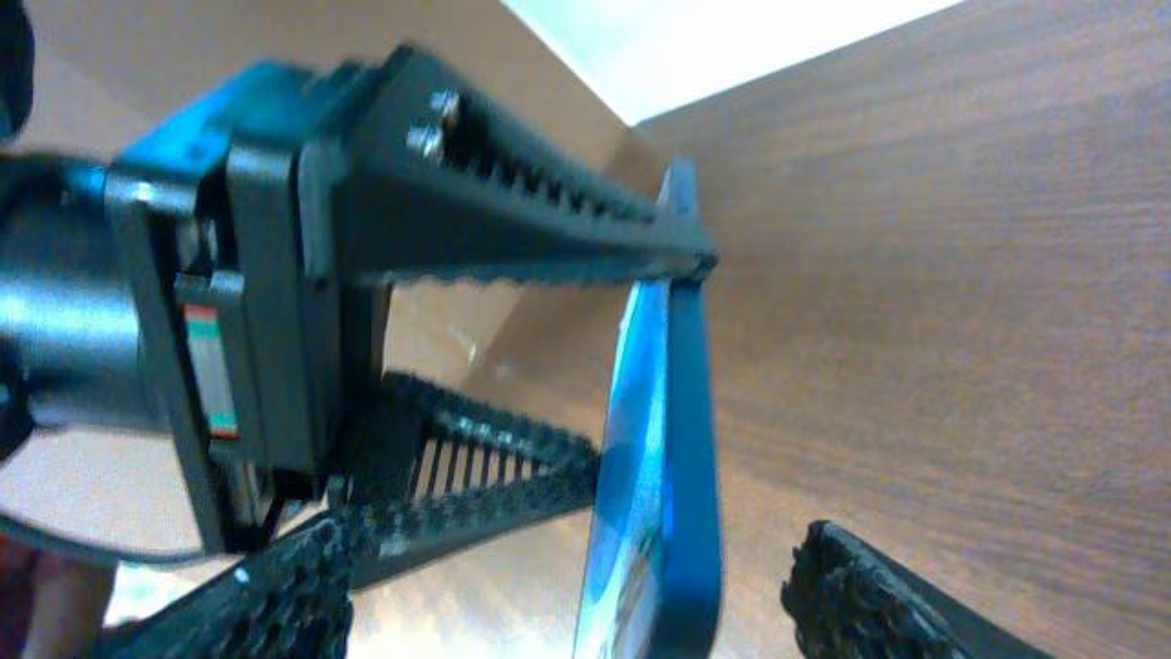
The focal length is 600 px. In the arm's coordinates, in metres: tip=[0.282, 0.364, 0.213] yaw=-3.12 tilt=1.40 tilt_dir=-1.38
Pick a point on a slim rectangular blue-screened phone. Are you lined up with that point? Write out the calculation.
Slim rectangular blue-screened phone: at (648, 615)
Spot straight below the gripper: below the image
Gap right in the image ≈ 0.019 m
Gap up in the image ≈ -0.019 m (measured in the arm's xy plane; from this camera angle, the point appears above the landing spot)
Image right, in the arm's axes = (cos(yaw), sin(yaw)) = (cos(-3.12), sin(-3.12)) = (-1.000, -0.022)
Image up, in the arm's axes = (-sin(yaw), cos(yaw)) = (0.022, -1.000)
Move = gap right × image right + gap up × image up = 0.019 × (-1.000, -0.022) + (-0.019) × (0.022, -1.000) = (-0.019, 0.019) m
New position = tip + move = (0.282, 0.364) + (-0.019, 0.019) = (0.263, 0.383) m
Length of the move = √((-0.019)² + 0.019²) = 0.027 m
Lined up (within 0.02 m)? 0.027 ≥ 0.02, so no
